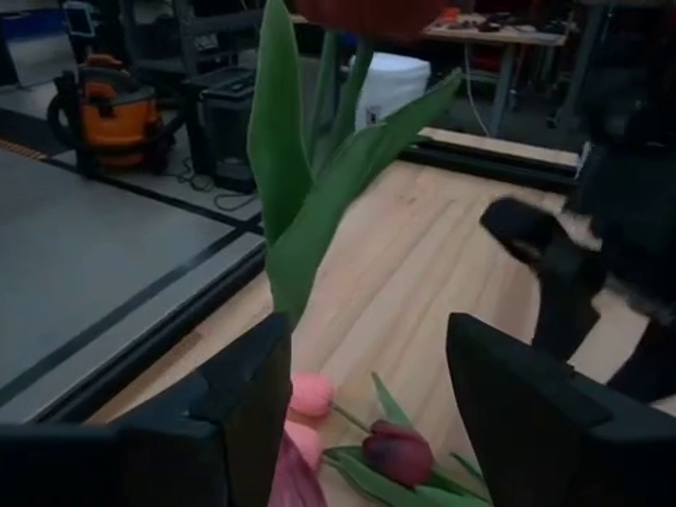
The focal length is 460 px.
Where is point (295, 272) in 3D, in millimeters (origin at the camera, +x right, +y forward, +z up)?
(-14, 151, -6)

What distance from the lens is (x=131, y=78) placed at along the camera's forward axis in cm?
271.3

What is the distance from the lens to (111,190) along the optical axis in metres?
2.60

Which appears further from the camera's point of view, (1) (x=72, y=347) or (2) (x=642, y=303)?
(1) (x=72, y=347)

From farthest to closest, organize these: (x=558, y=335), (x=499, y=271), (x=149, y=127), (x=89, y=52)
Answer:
(x=89, y=52)
(x=149, y=127)
(x=499, y=271)
(x=558, y=335)

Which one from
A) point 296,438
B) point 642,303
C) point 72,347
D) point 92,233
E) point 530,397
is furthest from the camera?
point 92,233

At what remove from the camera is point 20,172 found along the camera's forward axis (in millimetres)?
2789

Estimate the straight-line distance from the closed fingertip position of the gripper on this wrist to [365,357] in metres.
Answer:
0.32

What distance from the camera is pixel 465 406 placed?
0.10m

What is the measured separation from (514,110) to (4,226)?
3.36 m

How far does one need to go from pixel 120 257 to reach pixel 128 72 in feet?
4.29

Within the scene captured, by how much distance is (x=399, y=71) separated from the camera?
2495 millimetres

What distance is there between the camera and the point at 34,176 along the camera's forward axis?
273.4 centimetres

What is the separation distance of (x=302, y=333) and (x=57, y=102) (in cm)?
290.5

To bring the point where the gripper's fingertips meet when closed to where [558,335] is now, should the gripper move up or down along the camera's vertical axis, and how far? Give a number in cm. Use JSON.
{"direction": "down", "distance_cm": 2.6}

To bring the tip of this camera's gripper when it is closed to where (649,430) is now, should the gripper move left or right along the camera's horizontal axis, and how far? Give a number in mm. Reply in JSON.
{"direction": "right", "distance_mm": 30}

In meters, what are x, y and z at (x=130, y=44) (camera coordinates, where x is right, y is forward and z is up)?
(-1.585, 3.453, 1.595)

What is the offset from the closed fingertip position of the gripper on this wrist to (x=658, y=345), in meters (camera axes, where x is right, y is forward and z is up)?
(0.143, 0.106, -0.024)

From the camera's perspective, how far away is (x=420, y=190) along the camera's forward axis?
0.70 m

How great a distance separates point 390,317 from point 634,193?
0.29 metres

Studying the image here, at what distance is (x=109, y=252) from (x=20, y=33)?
324.3 cm

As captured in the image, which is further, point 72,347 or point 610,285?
point 72,347

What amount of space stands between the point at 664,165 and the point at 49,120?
3.28 m

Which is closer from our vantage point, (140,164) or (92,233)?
(92,233)

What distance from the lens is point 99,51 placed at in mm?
3573

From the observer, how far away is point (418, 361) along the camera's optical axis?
0.41 metres

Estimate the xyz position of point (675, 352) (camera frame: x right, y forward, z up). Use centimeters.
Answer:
(15.6, 21.0, -4.6)
